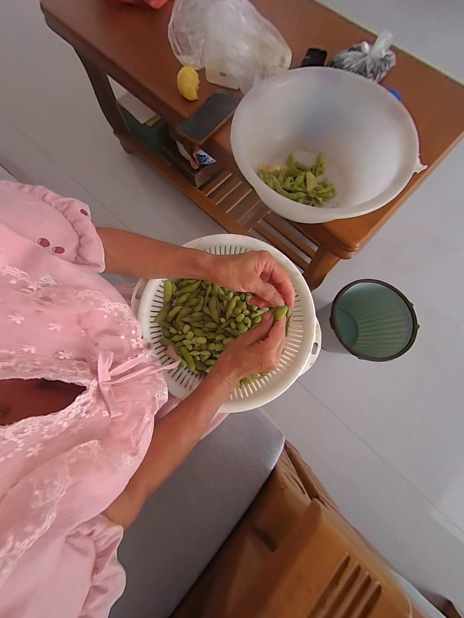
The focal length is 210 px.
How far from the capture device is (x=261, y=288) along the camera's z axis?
0.263 meters

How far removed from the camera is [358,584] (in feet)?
0.683

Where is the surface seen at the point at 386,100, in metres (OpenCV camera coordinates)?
(0.288, -0.388, 0.385)

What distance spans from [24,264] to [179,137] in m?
0.825

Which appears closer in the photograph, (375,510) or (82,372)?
(82,372)

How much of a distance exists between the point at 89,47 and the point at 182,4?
0.368 m

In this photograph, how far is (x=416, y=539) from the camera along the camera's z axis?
2.012 ft

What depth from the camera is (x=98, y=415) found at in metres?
0.184

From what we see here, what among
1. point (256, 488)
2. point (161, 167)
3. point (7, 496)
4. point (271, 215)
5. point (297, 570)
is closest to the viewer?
point (7, 496)

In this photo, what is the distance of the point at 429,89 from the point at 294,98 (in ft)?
1.378

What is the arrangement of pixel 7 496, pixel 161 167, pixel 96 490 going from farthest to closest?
pixel 161 167 > pixel 96 490 > pixel 7 496

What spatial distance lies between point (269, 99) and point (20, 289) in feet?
1.717

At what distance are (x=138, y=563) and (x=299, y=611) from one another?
0.314 m

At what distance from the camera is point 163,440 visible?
0.259m

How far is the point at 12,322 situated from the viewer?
0.157 m

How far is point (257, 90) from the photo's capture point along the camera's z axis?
1.266 feet

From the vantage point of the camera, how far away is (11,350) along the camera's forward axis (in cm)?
15.2

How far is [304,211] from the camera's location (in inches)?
14.18

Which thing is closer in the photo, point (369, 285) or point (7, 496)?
point (7, 496)

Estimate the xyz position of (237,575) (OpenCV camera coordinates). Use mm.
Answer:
(7, 348, 270)

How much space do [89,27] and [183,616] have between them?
51.54 inches

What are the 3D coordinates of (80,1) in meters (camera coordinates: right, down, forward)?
(-0.419, -0.852, 0.573)
